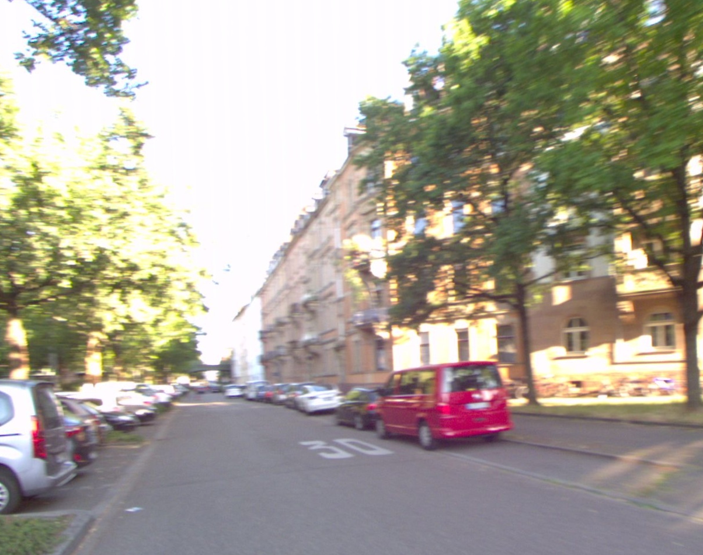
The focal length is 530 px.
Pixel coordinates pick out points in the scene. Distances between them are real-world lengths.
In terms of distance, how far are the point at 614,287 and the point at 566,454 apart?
54.7 ft

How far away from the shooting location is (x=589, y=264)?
2452 cm

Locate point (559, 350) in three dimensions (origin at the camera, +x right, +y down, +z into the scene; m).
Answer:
(10.33, 3.47, 24.84)

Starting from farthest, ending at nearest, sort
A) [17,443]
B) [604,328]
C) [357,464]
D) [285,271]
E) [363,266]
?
[285,271], [363,266], [604,328], [357,464], [17,443]

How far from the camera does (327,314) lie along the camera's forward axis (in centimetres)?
4628

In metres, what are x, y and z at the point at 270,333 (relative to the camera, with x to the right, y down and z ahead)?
(-11.59, 8.70, 82.67)

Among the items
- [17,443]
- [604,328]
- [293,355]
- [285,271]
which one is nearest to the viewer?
[17,443]

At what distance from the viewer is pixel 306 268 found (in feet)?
178

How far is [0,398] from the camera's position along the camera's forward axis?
287 inches

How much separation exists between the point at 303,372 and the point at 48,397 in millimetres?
49343

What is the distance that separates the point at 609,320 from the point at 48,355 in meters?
48.2

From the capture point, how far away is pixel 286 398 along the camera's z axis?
3523 centimetres

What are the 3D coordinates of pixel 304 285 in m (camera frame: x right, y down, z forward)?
(-4.30, 0.99, 56.04)

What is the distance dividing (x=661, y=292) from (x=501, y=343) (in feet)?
28.9

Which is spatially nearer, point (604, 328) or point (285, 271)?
point (604, 328)

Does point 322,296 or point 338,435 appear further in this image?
point 322,296

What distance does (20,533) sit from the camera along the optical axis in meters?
5.99

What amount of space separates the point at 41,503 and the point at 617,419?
1252cm

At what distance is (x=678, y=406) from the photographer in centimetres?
1505

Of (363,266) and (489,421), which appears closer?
(489,421)

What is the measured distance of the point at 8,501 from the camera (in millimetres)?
6929

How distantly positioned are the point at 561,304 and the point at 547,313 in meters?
0.86

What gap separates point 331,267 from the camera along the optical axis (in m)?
44.7
